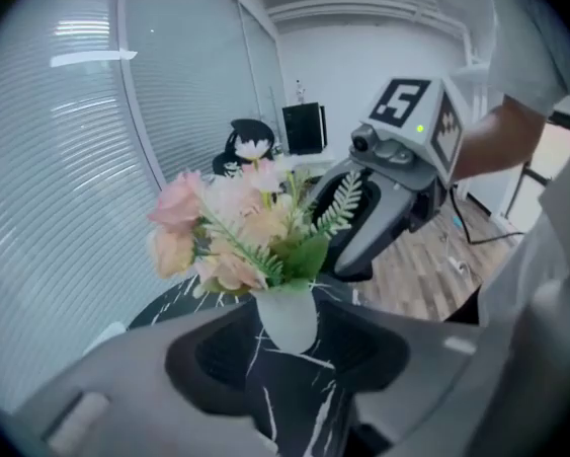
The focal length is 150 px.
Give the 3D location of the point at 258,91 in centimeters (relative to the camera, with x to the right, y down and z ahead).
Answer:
(-21.5, -117.4, 103.6)

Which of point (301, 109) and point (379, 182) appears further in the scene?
point (301, 109)

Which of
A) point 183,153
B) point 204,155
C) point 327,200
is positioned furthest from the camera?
point 204,155

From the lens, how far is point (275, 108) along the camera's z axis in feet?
4.664

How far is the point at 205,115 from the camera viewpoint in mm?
581

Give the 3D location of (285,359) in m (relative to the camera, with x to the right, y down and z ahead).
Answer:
(0.002, 0.258, 0.247)

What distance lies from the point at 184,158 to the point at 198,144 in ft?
0.374

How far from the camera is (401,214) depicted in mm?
107

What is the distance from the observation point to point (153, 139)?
0.378 meters

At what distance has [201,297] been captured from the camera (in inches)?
14.60

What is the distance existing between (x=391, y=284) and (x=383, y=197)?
4.053 ft

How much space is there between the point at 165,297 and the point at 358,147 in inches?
23.17

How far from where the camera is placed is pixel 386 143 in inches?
4.85

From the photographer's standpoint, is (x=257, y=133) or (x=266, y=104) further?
(x=266, y=104)

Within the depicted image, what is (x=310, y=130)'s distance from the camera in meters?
1.277

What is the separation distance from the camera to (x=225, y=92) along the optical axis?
0.676 metres

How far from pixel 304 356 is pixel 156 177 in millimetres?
665

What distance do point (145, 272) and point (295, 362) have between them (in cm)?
53.6

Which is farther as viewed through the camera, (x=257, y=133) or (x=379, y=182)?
(x=257, y=133)

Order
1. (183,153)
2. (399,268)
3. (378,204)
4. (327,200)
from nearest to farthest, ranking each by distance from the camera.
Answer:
(378,204), (327,200), (183,153), (399,268)

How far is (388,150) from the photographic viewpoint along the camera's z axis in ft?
0.398

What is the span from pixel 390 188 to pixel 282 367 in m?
0.338

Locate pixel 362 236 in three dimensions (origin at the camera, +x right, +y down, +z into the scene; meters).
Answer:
(0.063, 0.007, 0.117)
